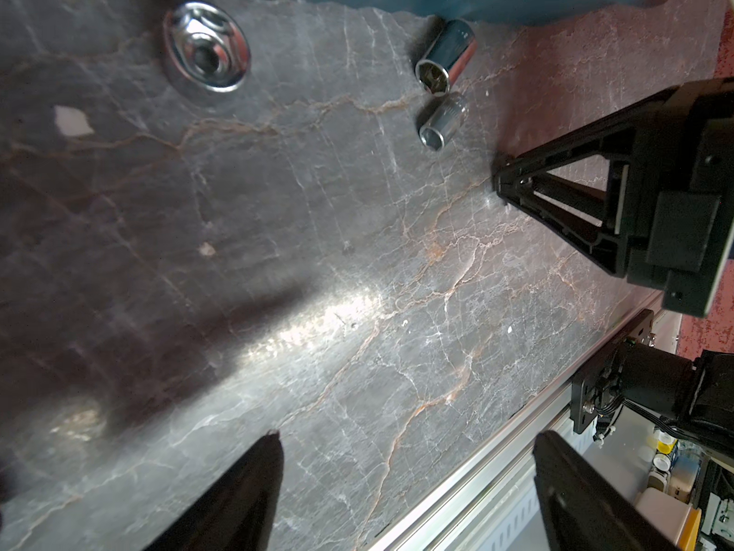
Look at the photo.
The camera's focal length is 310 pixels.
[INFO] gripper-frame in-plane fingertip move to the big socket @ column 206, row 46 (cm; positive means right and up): -5.3, +10.0
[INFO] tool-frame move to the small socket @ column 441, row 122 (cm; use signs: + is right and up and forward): +1.5, +8.0, +9.4
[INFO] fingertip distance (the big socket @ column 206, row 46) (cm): 11.9
